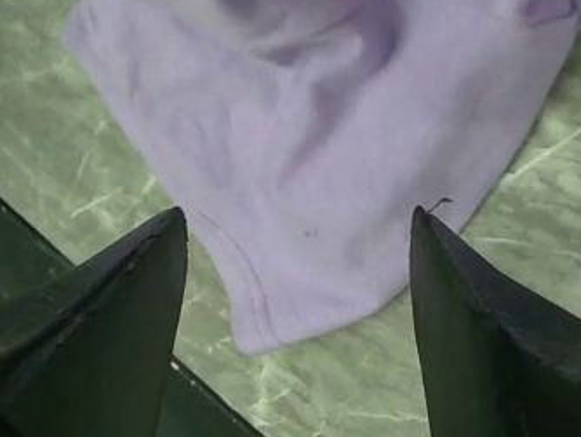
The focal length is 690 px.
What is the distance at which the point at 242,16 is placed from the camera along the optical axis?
0.182 metres

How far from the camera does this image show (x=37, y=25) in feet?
1.038

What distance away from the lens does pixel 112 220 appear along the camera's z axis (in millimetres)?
347

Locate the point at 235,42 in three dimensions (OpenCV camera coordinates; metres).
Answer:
(-0.016, -0.051, 0.195)

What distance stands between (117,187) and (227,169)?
2.95 inches

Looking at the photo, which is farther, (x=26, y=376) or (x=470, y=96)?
(x=470, y=96)

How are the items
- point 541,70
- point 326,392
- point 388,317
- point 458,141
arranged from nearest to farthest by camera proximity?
point 541,70 < point 458,141 < point 388,317 < point 326,392

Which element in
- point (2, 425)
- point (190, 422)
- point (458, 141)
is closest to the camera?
point (2, 425)

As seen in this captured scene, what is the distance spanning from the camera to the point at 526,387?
6.5 centimetres

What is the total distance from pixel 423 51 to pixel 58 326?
0.152 m

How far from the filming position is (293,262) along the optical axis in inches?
10.87

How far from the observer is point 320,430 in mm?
321

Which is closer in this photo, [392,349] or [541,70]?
[541,70]

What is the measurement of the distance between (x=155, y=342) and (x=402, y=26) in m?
0.125

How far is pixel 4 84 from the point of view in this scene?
1.158 ft

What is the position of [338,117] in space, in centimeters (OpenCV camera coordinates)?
(1.6, -3.4, 22.8)

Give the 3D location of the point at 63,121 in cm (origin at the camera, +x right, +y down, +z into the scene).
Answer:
(-11.1, -4.8, 33.7)

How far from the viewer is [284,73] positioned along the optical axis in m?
0.233

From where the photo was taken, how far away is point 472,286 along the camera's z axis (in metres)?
0.099

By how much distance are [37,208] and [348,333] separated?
0.646 feet

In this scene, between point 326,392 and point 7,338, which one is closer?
point 7,338

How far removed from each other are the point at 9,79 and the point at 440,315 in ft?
0.995

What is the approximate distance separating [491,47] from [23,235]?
0.301 m
